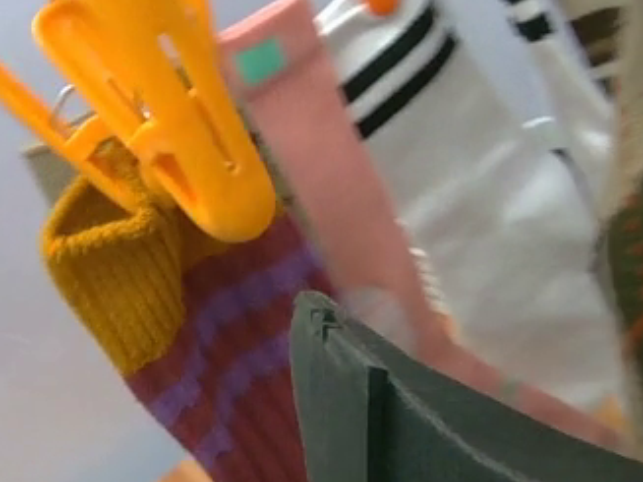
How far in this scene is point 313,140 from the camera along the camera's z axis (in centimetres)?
34.1

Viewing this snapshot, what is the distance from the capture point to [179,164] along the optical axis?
183 millimetres

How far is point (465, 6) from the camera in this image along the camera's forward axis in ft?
2.777

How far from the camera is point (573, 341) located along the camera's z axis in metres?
0.461

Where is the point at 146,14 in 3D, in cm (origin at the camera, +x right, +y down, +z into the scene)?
(-3.5, -4.6, 16.7)

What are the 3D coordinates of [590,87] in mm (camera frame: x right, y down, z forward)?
(106, -63, 375)

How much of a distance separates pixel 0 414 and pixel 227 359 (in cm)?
58.7

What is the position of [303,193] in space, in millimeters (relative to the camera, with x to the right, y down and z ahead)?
(-8, -19, 346)

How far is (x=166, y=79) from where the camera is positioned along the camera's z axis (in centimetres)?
17.3

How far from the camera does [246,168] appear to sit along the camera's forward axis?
0.610 feet

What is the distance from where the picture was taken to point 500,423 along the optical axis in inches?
3.80

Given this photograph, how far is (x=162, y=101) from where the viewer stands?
6.89 inches

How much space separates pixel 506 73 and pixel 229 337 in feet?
2.339

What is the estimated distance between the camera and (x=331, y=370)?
128mm

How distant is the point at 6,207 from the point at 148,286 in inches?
21.52

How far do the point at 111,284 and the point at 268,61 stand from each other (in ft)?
0.500
